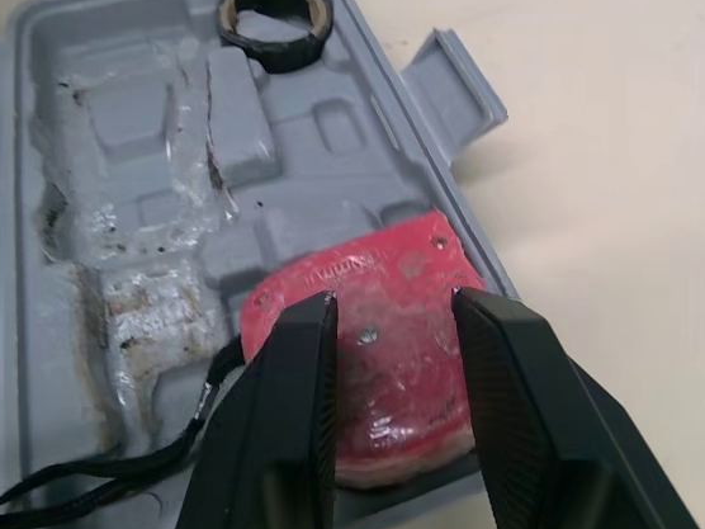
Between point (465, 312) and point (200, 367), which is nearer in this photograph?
point (465, 312)

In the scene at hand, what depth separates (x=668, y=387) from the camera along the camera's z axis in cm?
13.4

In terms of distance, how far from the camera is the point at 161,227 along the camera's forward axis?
0.147m

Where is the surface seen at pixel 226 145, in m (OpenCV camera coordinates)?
(-0.038, -0.036, 0.149)

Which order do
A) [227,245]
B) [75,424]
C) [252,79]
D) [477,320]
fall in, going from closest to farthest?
[477,320] < [75,424] < [227,245] < [252,79]

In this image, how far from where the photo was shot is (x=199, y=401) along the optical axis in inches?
4.76

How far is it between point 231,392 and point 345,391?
0.037m

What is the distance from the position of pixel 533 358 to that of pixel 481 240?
64 millimetres

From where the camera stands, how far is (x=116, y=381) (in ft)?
0.405

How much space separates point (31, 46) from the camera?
0.171 metres

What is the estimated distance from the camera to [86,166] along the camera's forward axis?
0.159 m

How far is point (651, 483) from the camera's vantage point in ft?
0.185

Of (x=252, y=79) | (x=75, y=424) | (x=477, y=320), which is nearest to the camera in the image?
(x=477, y=320)

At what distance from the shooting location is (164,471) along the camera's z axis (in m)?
0.113

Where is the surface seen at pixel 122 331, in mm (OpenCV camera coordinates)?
(-61, 18, 130)

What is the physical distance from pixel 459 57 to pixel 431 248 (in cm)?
6.1

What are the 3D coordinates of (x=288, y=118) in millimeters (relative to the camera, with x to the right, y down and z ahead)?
(-21, -49, 165)

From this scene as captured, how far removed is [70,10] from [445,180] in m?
0.153

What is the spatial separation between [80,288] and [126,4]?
121 mm

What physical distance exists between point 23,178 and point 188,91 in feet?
0.200

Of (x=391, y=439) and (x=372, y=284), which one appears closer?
(x=391, y=439)

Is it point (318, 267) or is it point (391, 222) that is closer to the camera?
point (318, 267)

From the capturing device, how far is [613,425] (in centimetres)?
6.2
